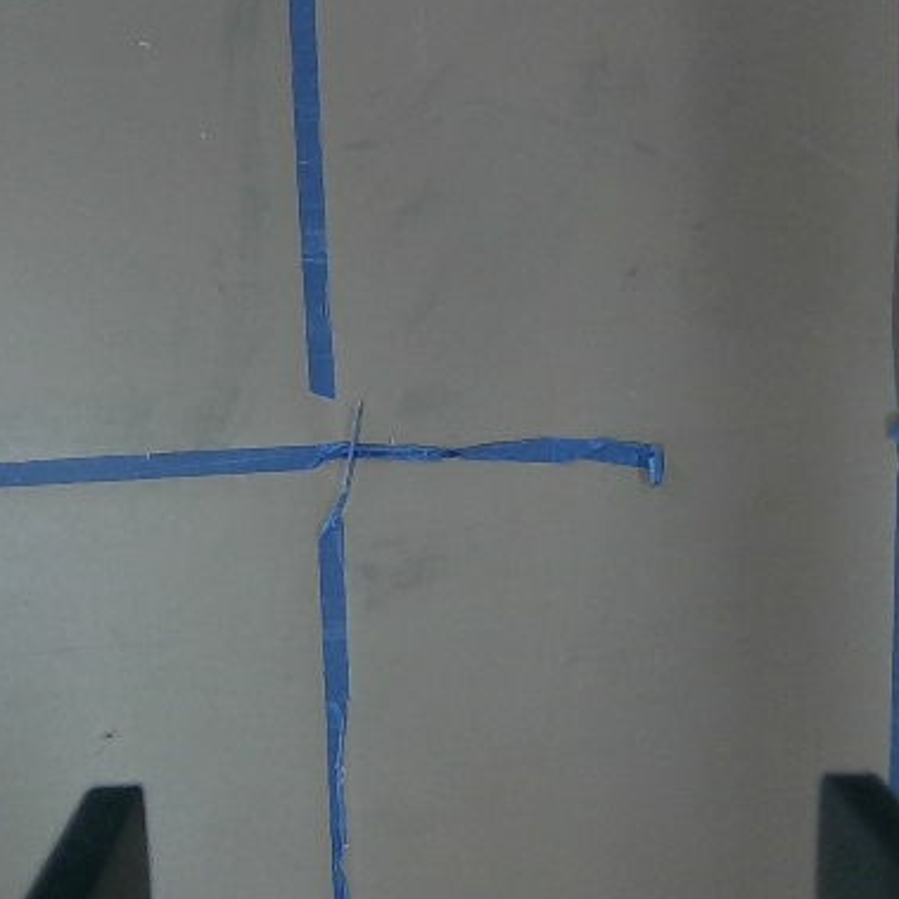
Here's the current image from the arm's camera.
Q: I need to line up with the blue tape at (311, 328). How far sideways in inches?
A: 1.8 to the left
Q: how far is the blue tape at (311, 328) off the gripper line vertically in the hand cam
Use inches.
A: 2.4 up
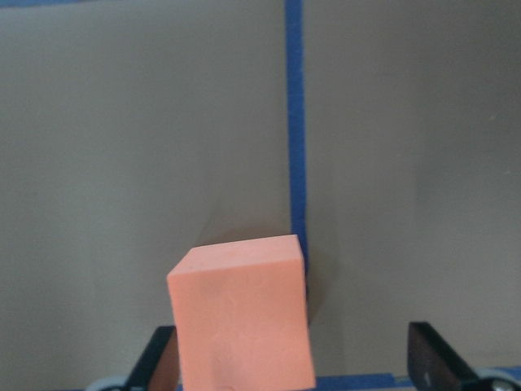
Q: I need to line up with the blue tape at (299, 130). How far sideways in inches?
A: 0.3 to the right
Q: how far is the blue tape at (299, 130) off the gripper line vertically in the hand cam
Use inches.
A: 3.5 up
